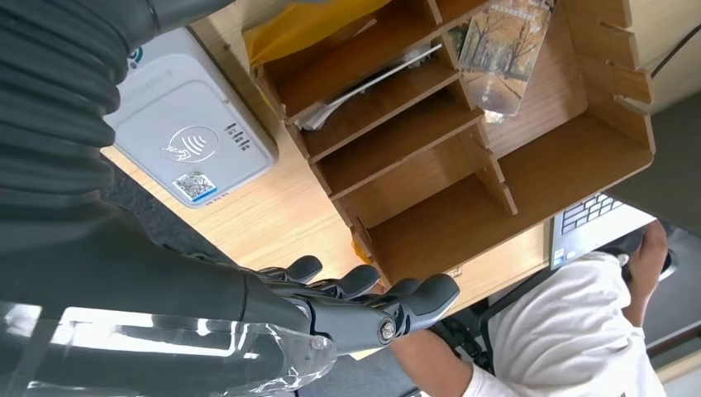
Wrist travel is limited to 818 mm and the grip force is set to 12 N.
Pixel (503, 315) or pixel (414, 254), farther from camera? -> Pixel (503, 315) is farther.
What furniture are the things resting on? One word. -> Desk
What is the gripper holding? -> Nothing that can be seen
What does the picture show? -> A dark robotic hand reaches over a desk with a brown compartment organizer and a white device, while a person in a white shirt sits nearby.
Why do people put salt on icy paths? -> Salt lowers the freezing point of water, which helps the ice melt.
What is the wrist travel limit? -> The wrist travel limit is 818 mm.
